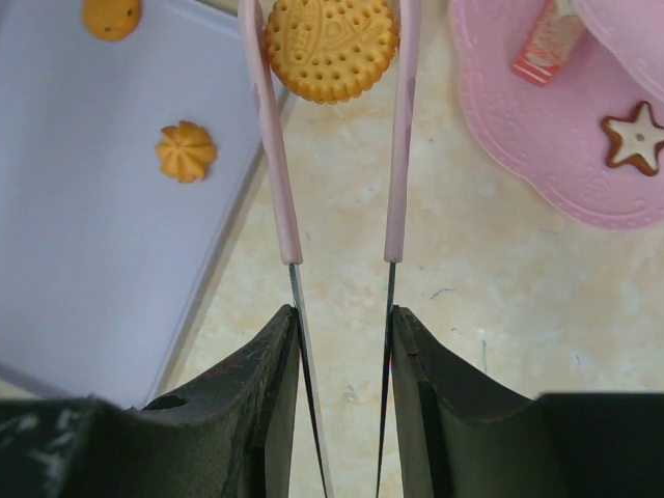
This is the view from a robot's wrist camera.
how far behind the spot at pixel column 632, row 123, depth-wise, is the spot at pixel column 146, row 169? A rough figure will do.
49 mm
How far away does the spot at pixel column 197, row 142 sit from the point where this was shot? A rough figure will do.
324 mm
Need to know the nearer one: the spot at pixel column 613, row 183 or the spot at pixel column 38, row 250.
The spot at pixel column 613, row 183
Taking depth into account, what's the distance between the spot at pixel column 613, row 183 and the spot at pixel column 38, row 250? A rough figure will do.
420 mm
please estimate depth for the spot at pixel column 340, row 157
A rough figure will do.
323 mm
